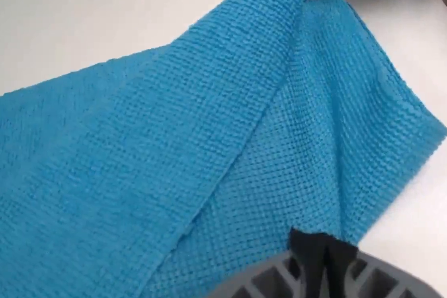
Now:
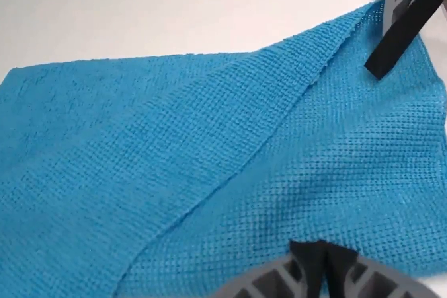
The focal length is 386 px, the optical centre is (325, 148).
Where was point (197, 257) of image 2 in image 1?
out of view
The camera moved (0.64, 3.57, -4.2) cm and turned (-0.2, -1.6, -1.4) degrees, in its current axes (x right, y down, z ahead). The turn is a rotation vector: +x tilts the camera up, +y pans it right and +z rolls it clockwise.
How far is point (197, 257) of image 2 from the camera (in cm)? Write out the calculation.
In image 1: out of view, so can't triangulate
Estimated depth ≈ 12.6 cm
